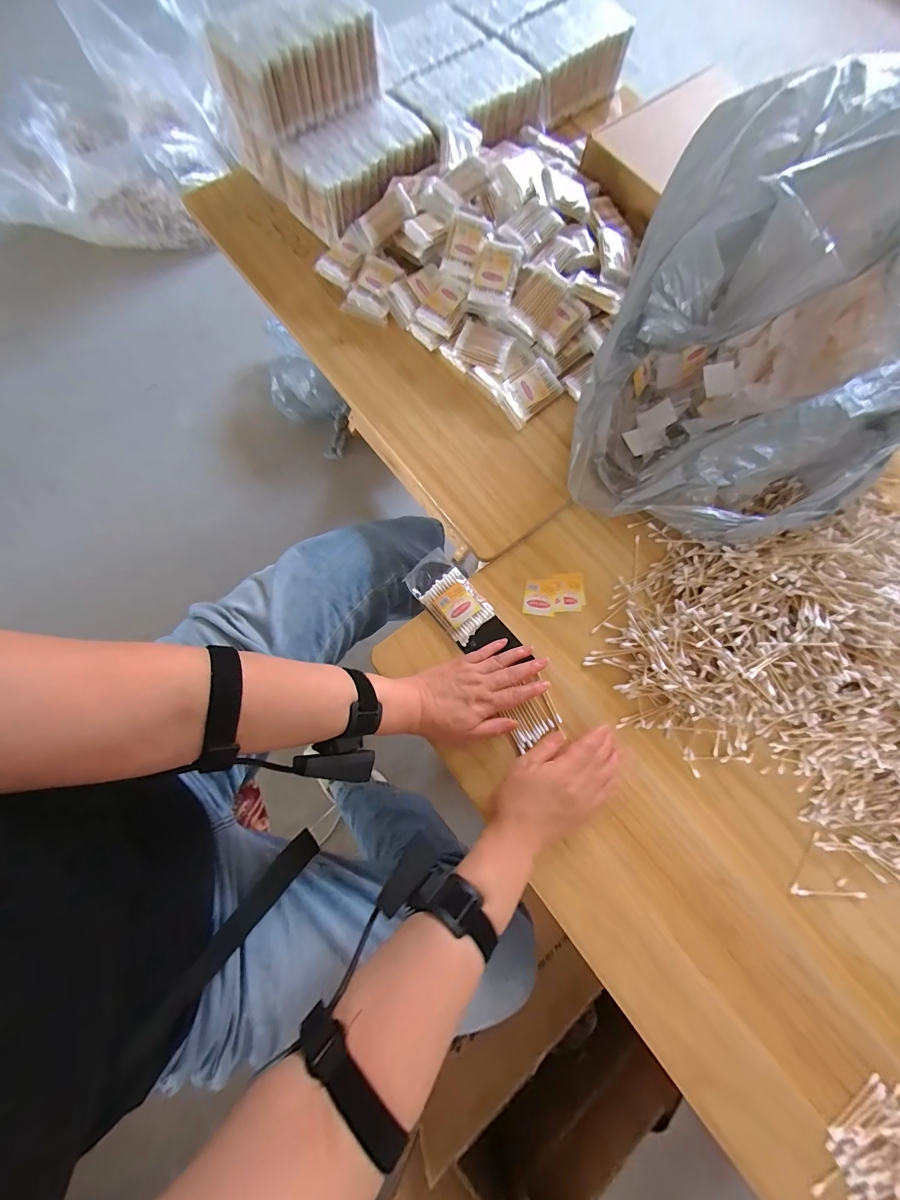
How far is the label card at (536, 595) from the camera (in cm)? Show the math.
Endpoints: (538, 579), (538, 616)
Physical span ≈ 4.7 cm
Apparent span = 616 - 579 = 37 px
Focal length ≈ 410 px
Distance from the camera = focal length * physical span / apparent span = 410 * 4.7 / 37 = 52.1 cm
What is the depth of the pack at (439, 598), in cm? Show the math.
Endpoints: (419, 561), (478, 628)
Physical span ≈ 11.0 cm
Apparent span = sqrt((478 - 419)^2 + (628 - 561)^2) = 89 px
Distance from the camera = focal length * physical span / apparent span = 410 * 11.0 / 89 = 50.7 cm
